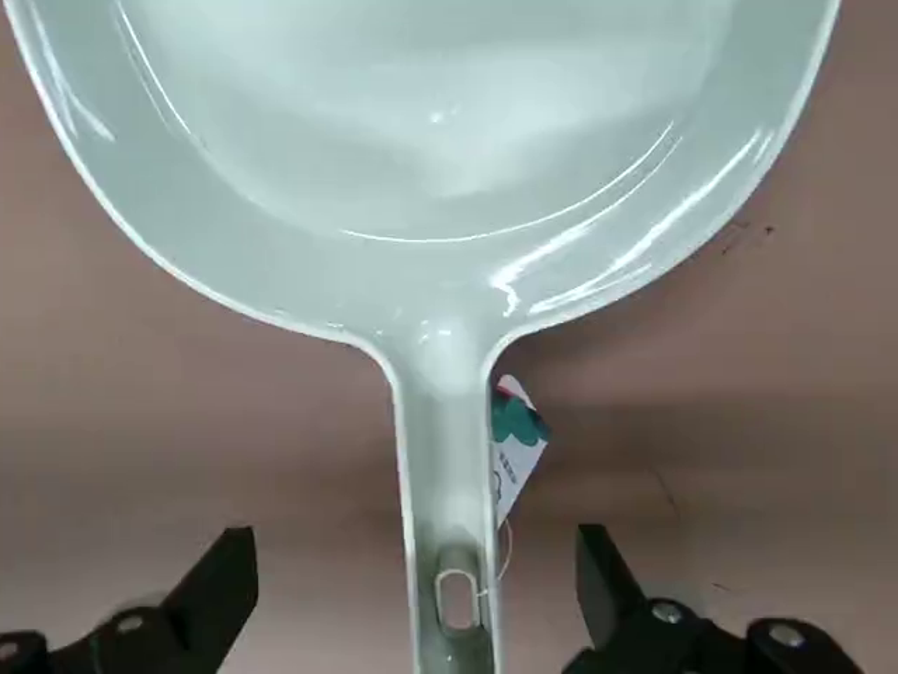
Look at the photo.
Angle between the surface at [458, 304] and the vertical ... 19°
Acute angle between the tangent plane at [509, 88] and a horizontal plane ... 3°
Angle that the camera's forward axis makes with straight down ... 24°
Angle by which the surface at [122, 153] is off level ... 78°
